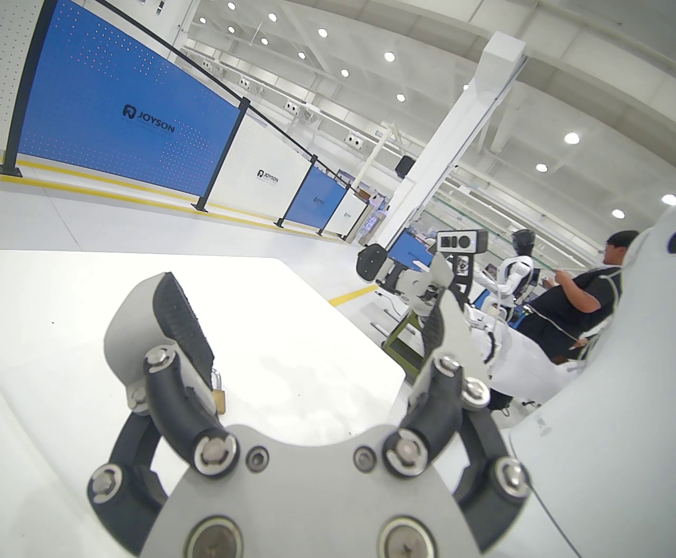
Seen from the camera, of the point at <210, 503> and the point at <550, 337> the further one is the point at <550, 337>.
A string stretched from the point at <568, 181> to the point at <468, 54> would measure 4.01 m.
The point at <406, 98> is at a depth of 6.83 m.
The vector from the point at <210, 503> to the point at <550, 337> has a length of 2.24 m.
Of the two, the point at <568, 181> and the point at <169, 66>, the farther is the point at <568, 181>.
